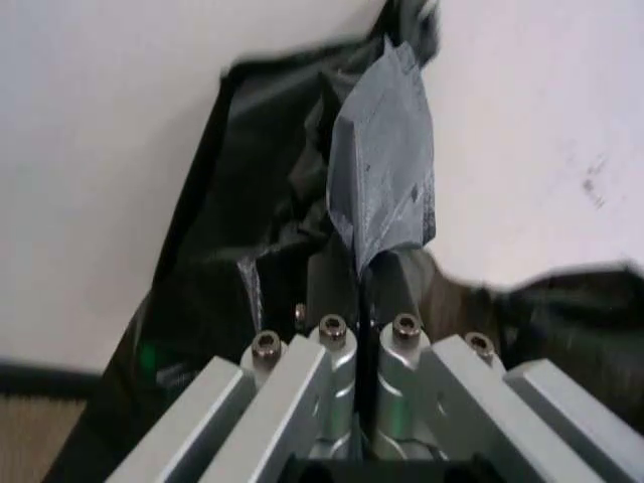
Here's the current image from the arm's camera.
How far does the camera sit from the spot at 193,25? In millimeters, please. ~320 mm.
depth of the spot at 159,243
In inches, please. ~16.7 in.
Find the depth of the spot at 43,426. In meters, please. ~0.468 m.
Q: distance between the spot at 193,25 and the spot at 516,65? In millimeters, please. ~430 mm.
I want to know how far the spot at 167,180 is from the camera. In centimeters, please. ~38.7 cm.
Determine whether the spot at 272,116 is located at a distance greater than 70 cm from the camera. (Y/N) N.
